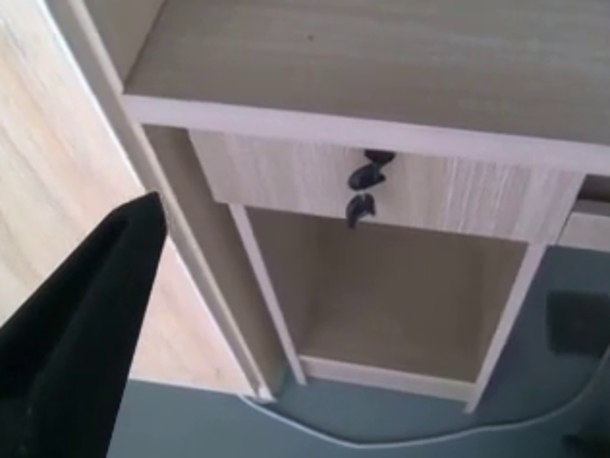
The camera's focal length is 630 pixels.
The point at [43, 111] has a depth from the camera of 45cm.
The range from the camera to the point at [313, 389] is 103cm.
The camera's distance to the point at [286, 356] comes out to 102cm.
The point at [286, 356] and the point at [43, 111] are 66cm apart.
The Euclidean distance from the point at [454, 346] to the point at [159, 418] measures 49cm.
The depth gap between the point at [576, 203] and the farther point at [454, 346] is 45cm.
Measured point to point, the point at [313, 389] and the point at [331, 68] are 71cm apart.
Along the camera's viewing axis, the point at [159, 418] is 104cm out.
